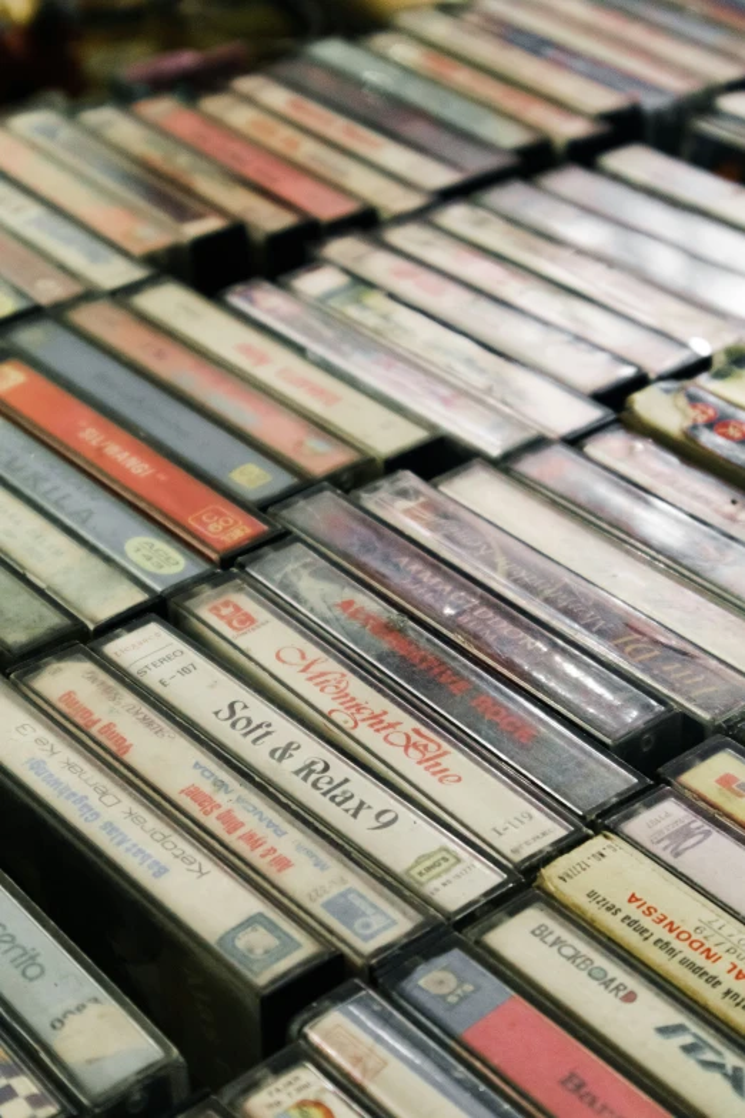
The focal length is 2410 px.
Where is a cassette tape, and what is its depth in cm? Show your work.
Position in the image: (337, 796)
Edge pixels: (144, 637), (495, 894)
Size in pixels = √((495 − 144)² + (894 − 637)²) = 435 px
True size ≈ 9.3 cm
Depth = focal length × true size / size in pixels = 2410 × 9.3 / 435 = 51.5 cm
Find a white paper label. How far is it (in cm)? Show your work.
Position in the image: (394, 737)
Edge pixels: (214, 617), (548, 844)
Size in pixels = √((548 − 214)² + (844 − 617)²) = 404 px
True size ≈ 8.9 cm
Depth = focal length × true size / size in pixels = 2410 × 8.9 / 404 = 53.1 cm
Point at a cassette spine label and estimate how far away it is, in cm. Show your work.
Position in the image: (231, 810)
Edge pixels: (49, 664), (400, 938)
Size in pixels = √((400 − 49)² + (938 − 664)²) = 445 px
True size ≈ 9.5 cm
Depth = focal length × true size / size in pixels = 2410 × 9.5 / 445 = 51.4 cm
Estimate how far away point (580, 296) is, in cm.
69.0
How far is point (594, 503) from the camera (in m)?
0.604
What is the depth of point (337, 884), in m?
0.499
